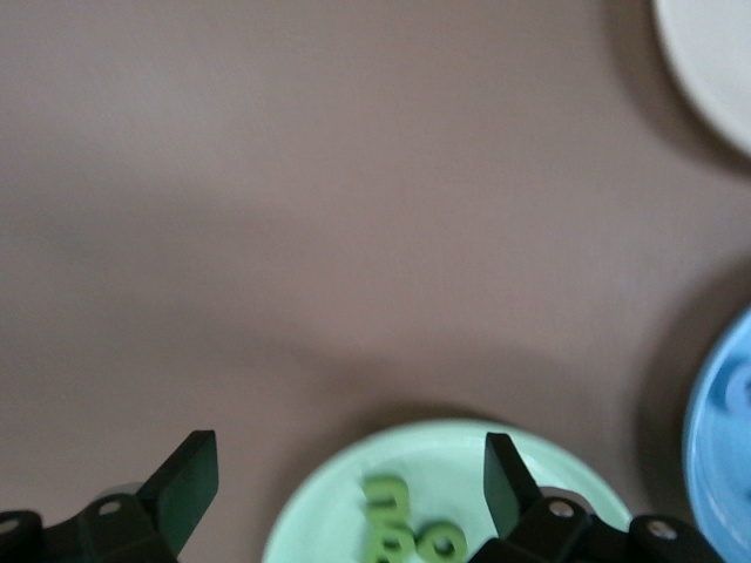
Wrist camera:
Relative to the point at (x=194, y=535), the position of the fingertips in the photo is higher.
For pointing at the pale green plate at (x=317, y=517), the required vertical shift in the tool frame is down.
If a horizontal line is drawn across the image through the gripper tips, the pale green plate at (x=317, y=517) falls below it.
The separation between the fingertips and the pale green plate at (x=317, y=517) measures 9.8 centimeters.
